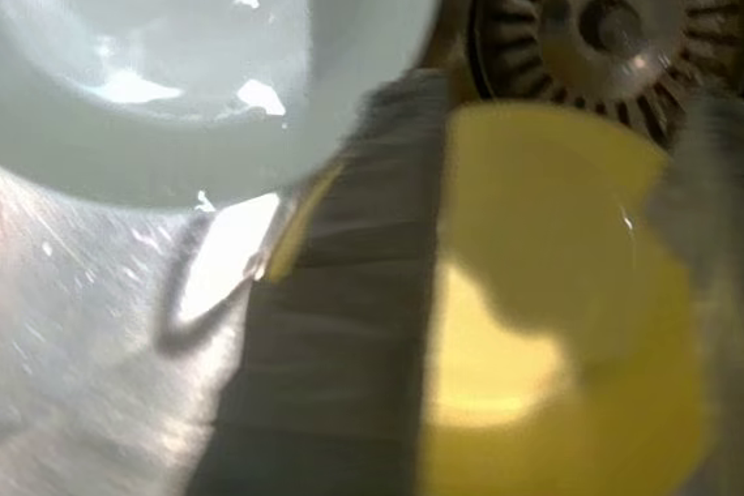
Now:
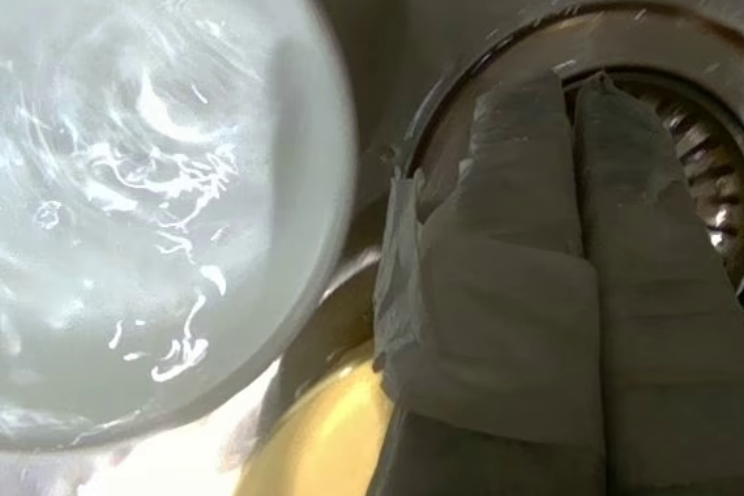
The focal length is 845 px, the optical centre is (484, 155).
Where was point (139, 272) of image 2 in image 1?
[165, 78]
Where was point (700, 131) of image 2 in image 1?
out of view
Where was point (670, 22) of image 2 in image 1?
out of view
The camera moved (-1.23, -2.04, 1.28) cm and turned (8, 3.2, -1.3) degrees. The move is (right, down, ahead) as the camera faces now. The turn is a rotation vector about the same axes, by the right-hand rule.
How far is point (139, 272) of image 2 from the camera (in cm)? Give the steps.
Same point in image 1: (165, 78)
Lens distortion: small
Without the rotation = (165, 78) rotated by (-8, -3.2, 1.3) degrees = (112, 188)
Disparity in y = 188 - 272 = -84 px
Pixels from centre = 188 - 155 = 33 px
Depth = (focal length · move down - pixels from centre · move ahead) / disparity = (845 · (-2.04) - 33 · 1.28) / (-84) = (-1723.8 - 42.24) / (-84) = -1766.04 / (-84) = 21.0 cm
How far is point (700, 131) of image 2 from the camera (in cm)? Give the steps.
Same point in image 1: out of view, so can't triangulate
Depth by eye ≈ 24.0 cm
